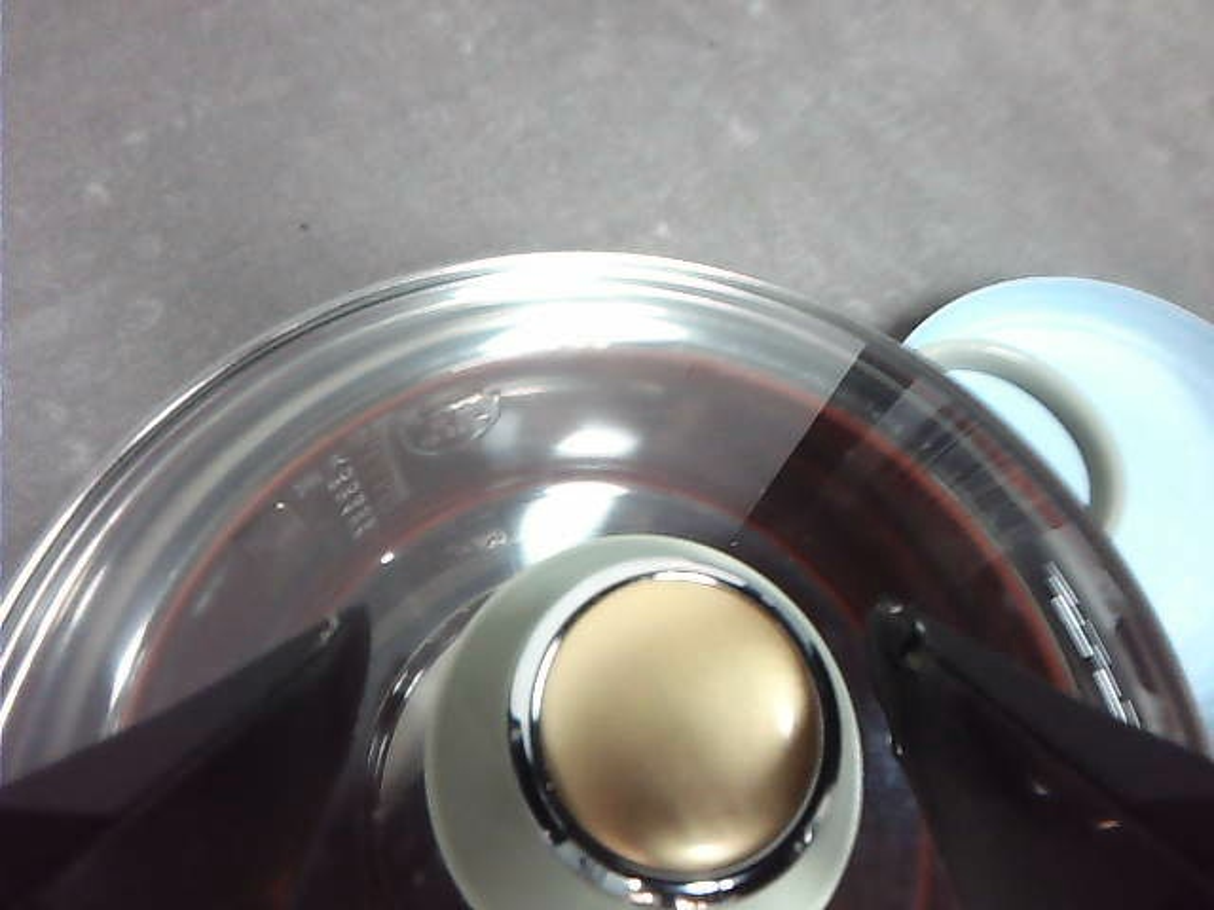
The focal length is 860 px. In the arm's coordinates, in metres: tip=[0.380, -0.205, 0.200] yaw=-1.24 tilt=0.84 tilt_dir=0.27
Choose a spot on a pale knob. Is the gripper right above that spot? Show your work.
Pale knob: at (680, 711)
Where the gripper would land: (620, 629)
Error right in the picture ~ 0.008 m
Error up in the picture ~ -0.013 m
Picture right, in the arm's axes = (cos(yaw), sin(yaw)) = (cos(-1.24), sin(-1.24)) = (0.325, -0.946)
Picture up, in the arm's axes = (-sin(yaw), cos(yaw)) = (0.946, 0.325)
Move = error right * picture right + error up * picture up = 0.008 * (0.325, -0.946) + (-0.013) * (0.946, 0.325) = (-0.010, -0.012) m
Goal = tip + move = (0.380, -0.205) + (-0.010, -0.012) = (0.370, -0.217) m
Distance to move = sqrt((-0.010)**2 + (-0.012)**2) = 0.016 m
Lined up (within 0.02 m)? 0.016 < 0.02, so yes
